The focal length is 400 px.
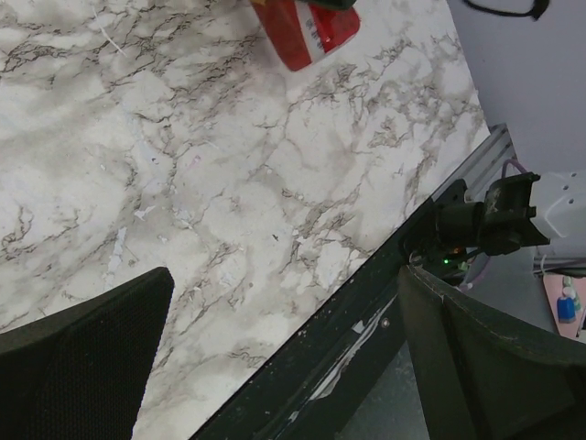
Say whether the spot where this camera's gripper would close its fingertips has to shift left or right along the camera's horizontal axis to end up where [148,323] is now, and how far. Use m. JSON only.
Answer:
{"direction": "left", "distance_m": 0.043}

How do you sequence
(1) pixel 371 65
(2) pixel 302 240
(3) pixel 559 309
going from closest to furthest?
(2) pixel 302 240, (1) pixel 371 65, (3) pixel 559 309

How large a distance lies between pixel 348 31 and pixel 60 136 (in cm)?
23.3

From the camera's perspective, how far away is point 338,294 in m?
0.441

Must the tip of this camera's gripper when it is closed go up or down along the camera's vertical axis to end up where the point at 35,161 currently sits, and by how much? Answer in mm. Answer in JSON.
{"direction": "up", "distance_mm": 60}

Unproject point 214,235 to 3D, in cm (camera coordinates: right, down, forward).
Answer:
(-6.9, 1.3, 35.2)

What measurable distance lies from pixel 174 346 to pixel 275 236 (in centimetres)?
13.6

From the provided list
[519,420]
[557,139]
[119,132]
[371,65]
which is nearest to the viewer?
[519,420]

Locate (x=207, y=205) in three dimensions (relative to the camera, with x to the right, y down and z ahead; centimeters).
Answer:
(-7.5, -1.2, 35.0)

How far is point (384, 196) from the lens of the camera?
0.507m

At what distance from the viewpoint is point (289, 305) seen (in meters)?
0.397

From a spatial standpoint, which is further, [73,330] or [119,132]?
[119,132]

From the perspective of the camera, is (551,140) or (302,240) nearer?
(302,240)

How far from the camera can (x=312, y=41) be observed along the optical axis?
0.320 meters

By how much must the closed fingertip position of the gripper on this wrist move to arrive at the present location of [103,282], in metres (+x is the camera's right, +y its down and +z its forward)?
(-0.135, 0.025, 0.143)

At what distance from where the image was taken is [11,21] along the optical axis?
0.887 ft

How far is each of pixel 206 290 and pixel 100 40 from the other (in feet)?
0.697

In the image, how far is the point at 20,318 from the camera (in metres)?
0.259

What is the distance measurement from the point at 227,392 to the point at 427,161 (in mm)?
415

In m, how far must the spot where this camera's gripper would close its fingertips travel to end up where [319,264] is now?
0.281

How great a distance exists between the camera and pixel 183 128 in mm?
342

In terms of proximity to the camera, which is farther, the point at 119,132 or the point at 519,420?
the point at 119,132

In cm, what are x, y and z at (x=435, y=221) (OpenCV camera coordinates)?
(20.3, 0.2, 56.0)

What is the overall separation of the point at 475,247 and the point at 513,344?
1.642 feet

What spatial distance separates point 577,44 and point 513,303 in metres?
0.443

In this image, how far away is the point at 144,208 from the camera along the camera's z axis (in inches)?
12.41

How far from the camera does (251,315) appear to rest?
36.9cm
